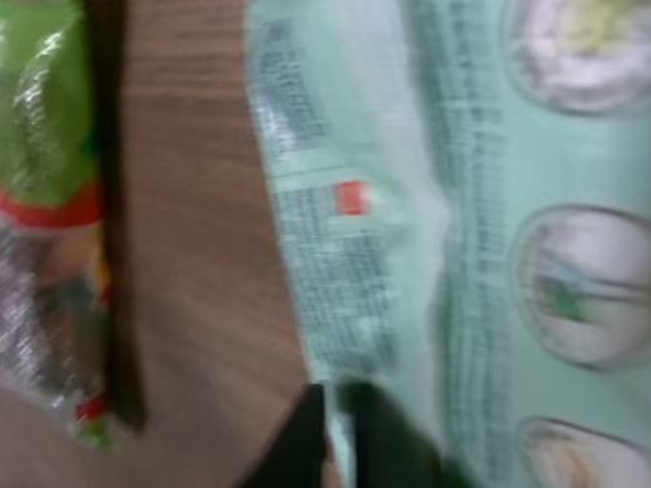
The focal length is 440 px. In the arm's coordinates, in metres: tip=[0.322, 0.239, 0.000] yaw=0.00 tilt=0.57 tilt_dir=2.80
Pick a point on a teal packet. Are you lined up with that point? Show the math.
Teal packet: at (482, 126)
Where the gripper would land: (360, 383)
Gap right in the image ≈ 0.023 m
Gap up in the image ≈ 0.058 m
Image right, in the arm's axes = (cos(yaw), sin(yaw)) = (cos(0.00), sin(0.00)) = (1.000, 0.000)
Image up, in the arm's axes = (-sin(yaw), cos(yaw)) = (0.000, 1.000)
Move = gap right × image right + gap up × image up = 0.023 × (1.000, 0.000) + 0.058 × (0.000, 1.000) = (0.023, 0.058) m
New position = tip + move = (0.322, 0.239) + (0.023, 0.058) = (0.345, 0.297) m
Distance to move = √(0.023² + 0.058²) = 0.062 m
Lined up (within 0.02 m)? 0.062 ≥ 0.02, so no
